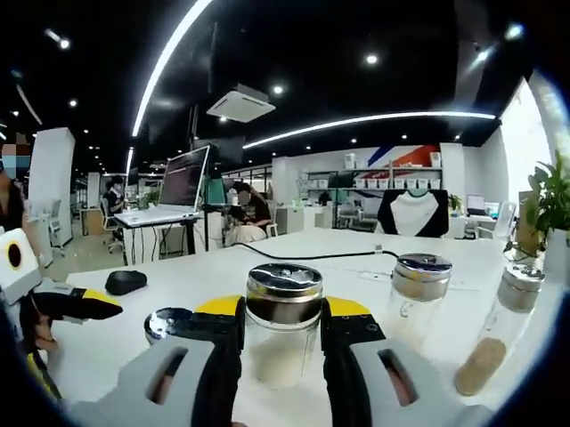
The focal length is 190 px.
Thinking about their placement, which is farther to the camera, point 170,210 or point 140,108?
point 140,108

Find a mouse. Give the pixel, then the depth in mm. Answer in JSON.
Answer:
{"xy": [127, 281], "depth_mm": 248}

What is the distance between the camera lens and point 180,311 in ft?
0.364

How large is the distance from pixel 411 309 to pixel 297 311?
95 millimetres

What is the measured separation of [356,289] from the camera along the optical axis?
0.324 metres

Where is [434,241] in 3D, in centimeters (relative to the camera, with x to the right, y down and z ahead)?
(67.6, 12.6, 64.0)

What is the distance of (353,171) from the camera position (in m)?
4.808

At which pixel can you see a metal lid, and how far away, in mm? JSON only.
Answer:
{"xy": [165, 321], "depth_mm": 94}

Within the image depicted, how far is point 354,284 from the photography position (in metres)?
0.347

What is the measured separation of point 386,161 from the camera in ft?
14.387

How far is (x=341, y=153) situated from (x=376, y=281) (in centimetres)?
533.0

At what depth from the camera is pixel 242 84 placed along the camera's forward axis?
2661mm

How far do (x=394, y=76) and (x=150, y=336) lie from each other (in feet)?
11.553

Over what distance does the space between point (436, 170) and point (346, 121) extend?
8.344 ft

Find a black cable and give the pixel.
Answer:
[309, 258]

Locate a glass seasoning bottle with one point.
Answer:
(283, 342)

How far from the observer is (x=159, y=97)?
0.643 m

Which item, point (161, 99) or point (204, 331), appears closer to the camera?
point (204, 331)

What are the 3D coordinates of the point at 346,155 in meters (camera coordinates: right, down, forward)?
(1.767, -1.629, 4.884)

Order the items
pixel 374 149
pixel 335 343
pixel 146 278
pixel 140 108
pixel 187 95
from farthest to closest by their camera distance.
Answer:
pixel 374 149
pixel 140 108
pixel 187 95
pixel 146 278
pixel 335 343

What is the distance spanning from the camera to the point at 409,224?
874mm
